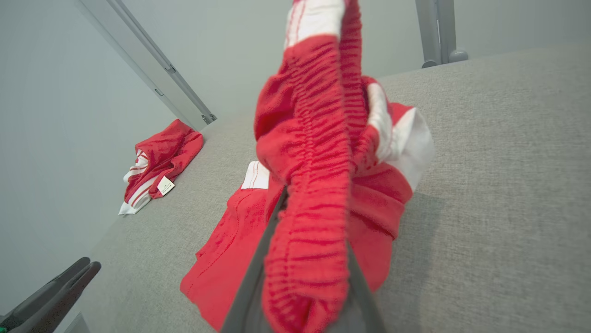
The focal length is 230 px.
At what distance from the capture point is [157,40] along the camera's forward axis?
88.0cm

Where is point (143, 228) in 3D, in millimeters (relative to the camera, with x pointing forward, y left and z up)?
(358, 242, -100)

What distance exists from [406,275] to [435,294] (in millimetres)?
18

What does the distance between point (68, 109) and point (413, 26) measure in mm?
1040

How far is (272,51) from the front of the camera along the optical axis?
69.5 centimetres

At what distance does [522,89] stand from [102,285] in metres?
0.55

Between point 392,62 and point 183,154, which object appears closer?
point 183,154

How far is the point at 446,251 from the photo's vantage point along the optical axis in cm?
13.9

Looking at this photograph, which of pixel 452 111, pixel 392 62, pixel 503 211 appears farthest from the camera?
pixel 392 62

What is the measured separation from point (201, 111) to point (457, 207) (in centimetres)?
112.7

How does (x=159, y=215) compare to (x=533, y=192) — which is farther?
(x=159, y=215)

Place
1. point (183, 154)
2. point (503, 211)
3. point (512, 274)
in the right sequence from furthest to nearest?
point (183, 154) → point (503, 211) → point (512, 274)

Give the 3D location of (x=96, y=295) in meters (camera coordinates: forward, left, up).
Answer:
(0.304, 0.277, -0.182)

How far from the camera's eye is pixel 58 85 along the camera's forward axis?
0.70m

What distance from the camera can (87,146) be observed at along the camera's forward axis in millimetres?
754

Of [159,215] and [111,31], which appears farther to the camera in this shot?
[111,31]

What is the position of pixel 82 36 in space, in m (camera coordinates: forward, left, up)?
(0.754, 0.743, 0.453)

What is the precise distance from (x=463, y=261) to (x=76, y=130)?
1041 millimetres

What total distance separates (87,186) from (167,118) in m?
0.39

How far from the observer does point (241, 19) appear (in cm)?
65.6

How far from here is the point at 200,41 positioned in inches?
31.02

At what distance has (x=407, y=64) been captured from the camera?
0.55 meters

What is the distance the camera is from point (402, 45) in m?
0.53
